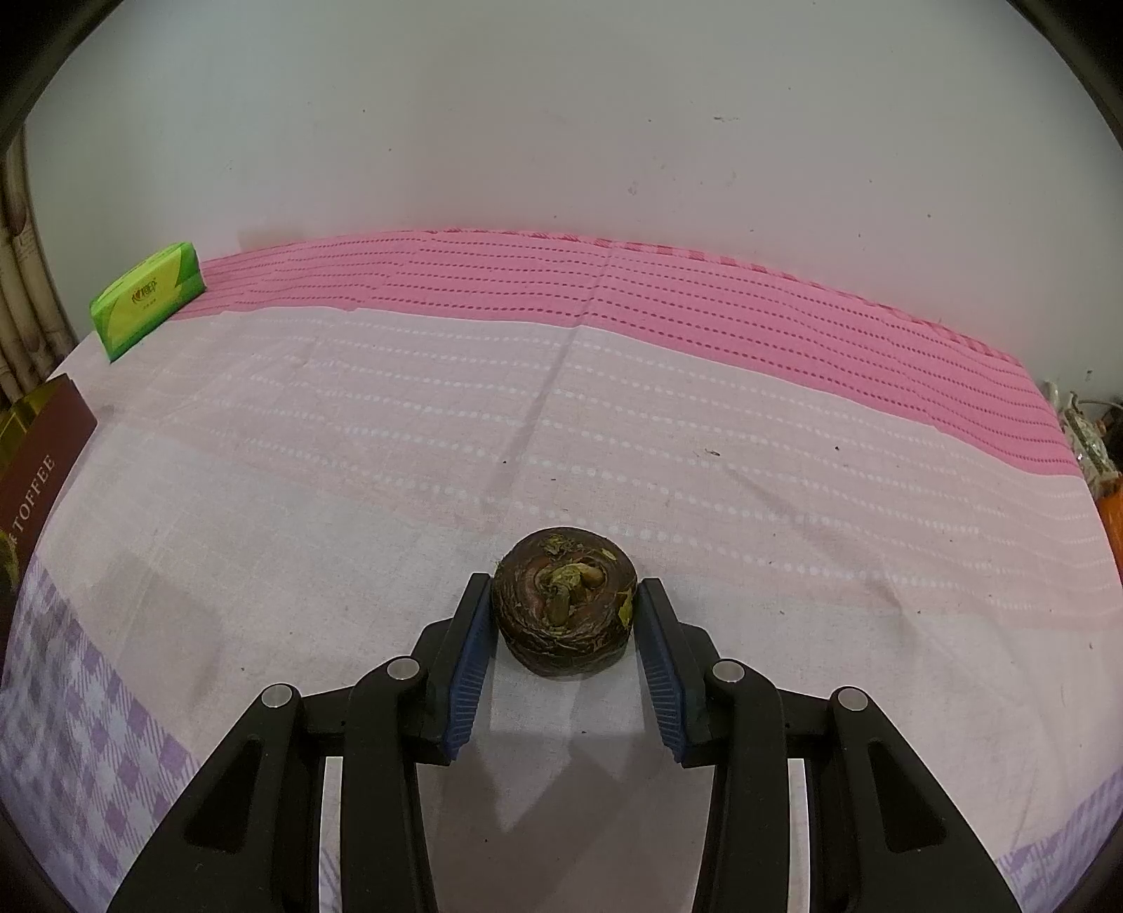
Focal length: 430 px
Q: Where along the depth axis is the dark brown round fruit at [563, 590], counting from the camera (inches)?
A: 4.2
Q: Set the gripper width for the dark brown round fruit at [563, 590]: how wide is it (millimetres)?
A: 37
